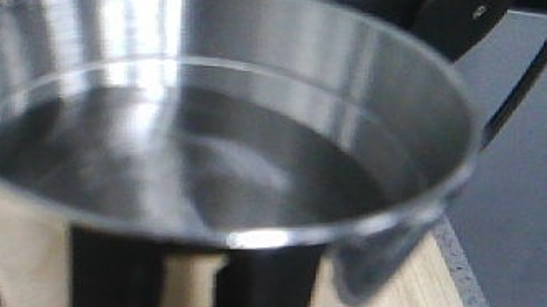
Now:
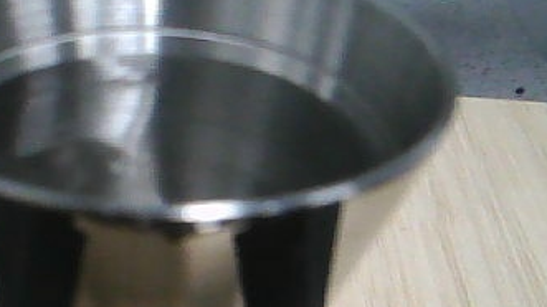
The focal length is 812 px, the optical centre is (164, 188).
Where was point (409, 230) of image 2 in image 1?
out of view
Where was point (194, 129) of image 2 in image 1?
moved
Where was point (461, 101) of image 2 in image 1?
hidden
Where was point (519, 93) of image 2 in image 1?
hidden
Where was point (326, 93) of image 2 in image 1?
moved
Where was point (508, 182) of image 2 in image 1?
out of view
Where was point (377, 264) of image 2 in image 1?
out of view
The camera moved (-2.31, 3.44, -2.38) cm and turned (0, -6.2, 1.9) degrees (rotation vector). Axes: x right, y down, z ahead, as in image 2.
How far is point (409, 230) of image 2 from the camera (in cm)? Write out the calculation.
In image 1: out of view, so can't triangulate
Estimated depth ~ 23.9 cm
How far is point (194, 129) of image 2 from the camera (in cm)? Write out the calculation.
In image 1: it moved, so can't triangulate
Estimated depth ~ 8.7 cm
